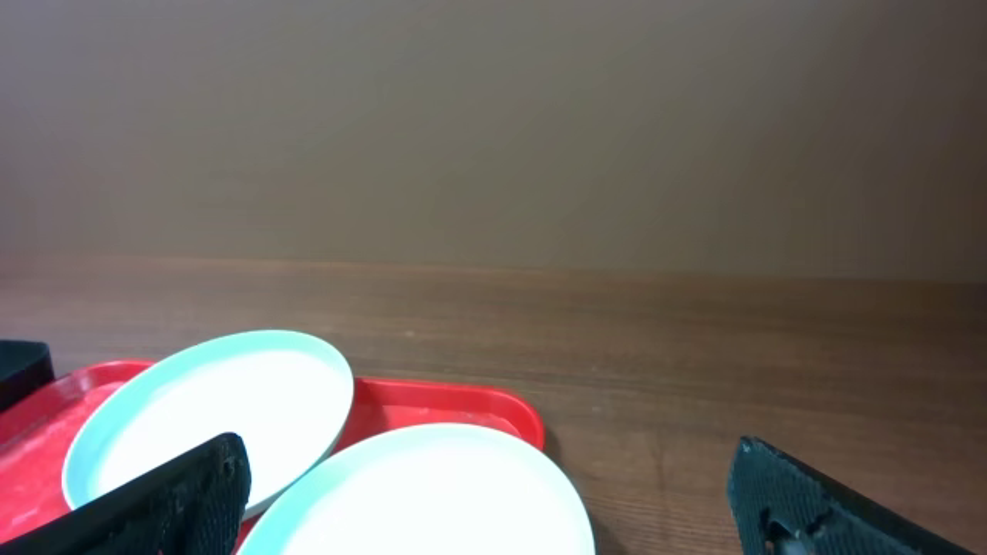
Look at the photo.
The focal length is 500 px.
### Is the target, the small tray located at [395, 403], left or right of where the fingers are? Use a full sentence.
Aligning the TCP with the small tray located at [395, 403] requires a shift to the left.

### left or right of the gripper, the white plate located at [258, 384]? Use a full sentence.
To line up with the white plate located at [258, 384], the gripper must shift left.

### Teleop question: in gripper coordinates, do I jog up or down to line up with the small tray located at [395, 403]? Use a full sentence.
In gripper coordinates, the vertical direction toward the small tray located at [395, 403] is down.

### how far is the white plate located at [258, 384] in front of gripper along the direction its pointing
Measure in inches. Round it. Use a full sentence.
Looking down the gripper's axis, the fingertips are behind the white plate located at [258, 384] by 10 in.

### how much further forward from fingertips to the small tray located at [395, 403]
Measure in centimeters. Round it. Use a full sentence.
The forward offset of the small tray located at [395, 403] from the gripper's fingertips along the gripper's pointing direction is 24 cm.

